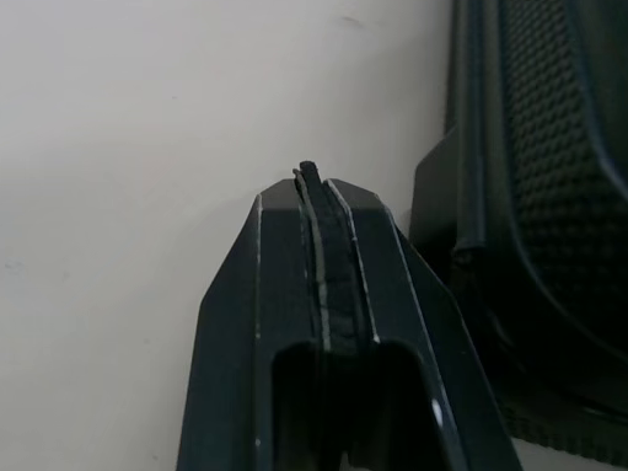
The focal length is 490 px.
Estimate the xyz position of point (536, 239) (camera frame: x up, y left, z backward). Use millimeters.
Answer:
(0, -29, -64)

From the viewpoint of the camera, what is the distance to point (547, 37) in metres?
0.07

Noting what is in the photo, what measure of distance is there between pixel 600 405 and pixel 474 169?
3.7 centimetres

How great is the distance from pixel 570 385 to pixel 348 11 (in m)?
0.12

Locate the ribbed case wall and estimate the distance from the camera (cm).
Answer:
(570, 119), 6.4 cm

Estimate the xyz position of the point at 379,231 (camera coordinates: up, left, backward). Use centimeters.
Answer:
(0.1, -0.9, -6.9)

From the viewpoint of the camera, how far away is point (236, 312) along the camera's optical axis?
0.06 m

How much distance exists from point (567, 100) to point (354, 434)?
0.176ft

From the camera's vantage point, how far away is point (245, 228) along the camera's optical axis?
0.07m

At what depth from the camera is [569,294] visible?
0.202 ft

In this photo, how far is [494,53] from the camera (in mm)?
88

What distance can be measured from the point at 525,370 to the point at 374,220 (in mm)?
30

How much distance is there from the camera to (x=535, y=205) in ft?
0.21

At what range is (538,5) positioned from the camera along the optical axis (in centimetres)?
8.1

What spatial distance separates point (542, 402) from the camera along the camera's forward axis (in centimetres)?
7.1
